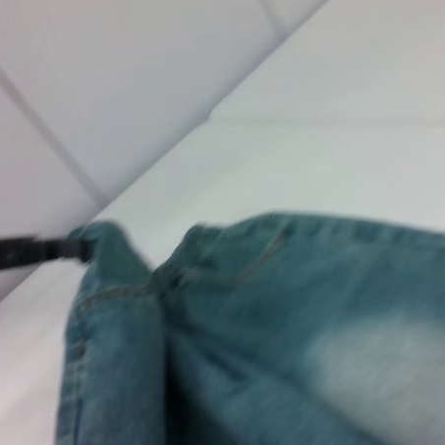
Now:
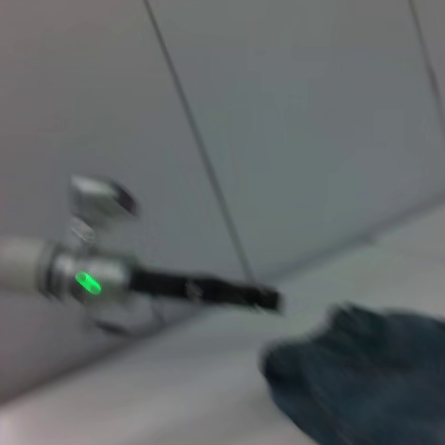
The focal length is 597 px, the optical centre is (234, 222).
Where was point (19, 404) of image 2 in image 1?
out of view
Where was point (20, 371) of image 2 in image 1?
out of view
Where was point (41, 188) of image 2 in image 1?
out of view
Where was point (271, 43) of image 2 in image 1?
out of view
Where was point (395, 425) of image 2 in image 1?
[233, 315]
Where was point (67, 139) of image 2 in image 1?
out of view
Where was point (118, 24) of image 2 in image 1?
out of view
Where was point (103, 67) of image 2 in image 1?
out of view
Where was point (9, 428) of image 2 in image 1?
out of view
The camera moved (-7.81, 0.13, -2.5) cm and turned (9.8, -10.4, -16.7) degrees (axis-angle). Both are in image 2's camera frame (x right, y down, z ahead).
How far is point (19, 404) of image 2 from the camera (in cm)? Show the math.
Same point in image 1: out of view, so can't triangulate
Estimated depth ≈ 81.8 cm
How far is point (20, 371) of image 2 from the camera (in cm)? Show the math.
Same point in image 1: out of view, so can't triangulate
Estimated depth ≈ 86.4 cm
